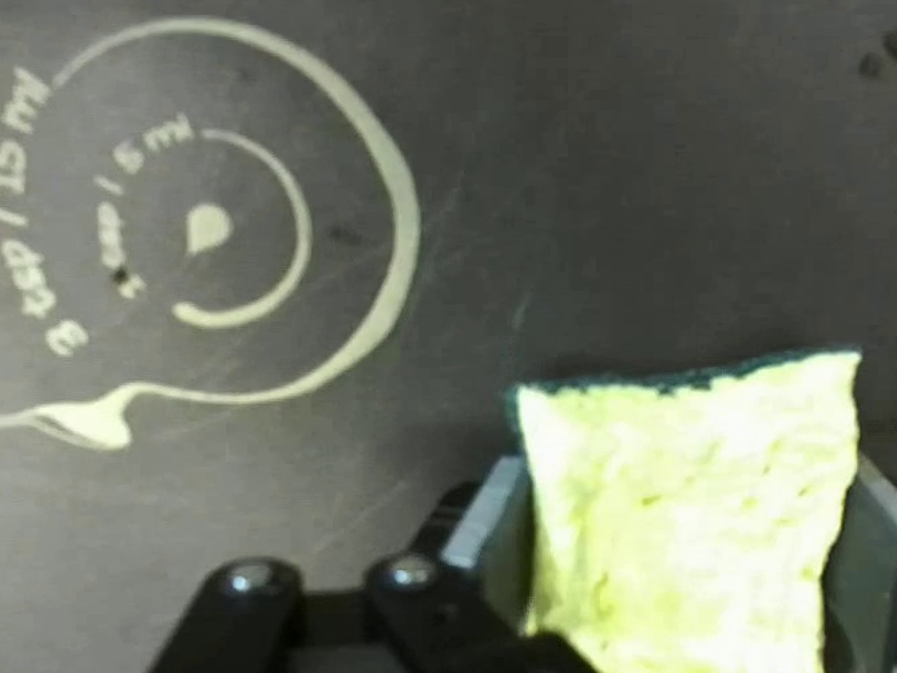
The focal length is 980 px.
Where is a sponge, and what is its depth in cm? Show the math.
Position in the image: (691, 537)
Edge pixels: (534, 541), (836, 541)
Size in the image = 836 − 534 = 302 px
Actual size ≈ 4.6 cm
Distance from the camera = focal length × actual size / size in the image = 980 × 4.6 / 302 = 14.9 cm
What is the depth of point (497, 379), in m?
0.155
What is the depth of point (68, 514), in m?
0.159
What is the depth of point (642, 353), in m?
0.155
